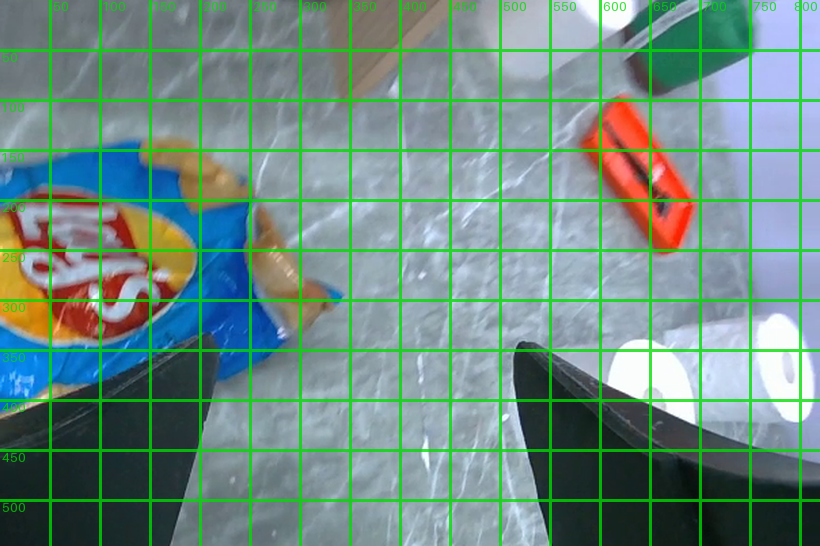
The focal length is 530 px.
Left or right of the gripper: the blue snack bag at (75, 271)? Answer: Left
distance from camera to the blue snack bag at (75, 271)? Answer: 9.1 in
